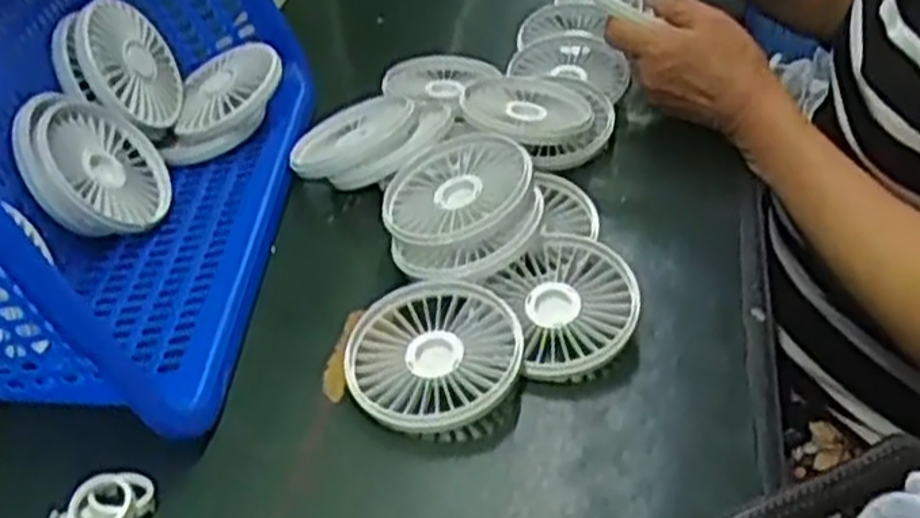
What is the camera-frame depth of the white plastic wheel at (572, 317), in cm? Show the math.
Edges: (483, 284), (638, 285)
Real span parallel to the image plane ~ 8.2 cm
Span in the image = sqrt((638 - 483)**2 + (285 - 284)**2) = 155 px
Focal length ~ 980 px
Depth = focal length * real span / span in the image = 980 * 8.2 / 155 = 51.8 cm
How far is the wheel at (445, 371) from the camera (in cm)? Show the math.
Edges: (343, 361), (522, 361)
Real span parallel to the image plane ~ 9.0 cm
Span in the image = 522 - 343 = 179 px
Depth = focal length * real span / span in the image = 980 * 9.0 / 179 = 49.3 cm
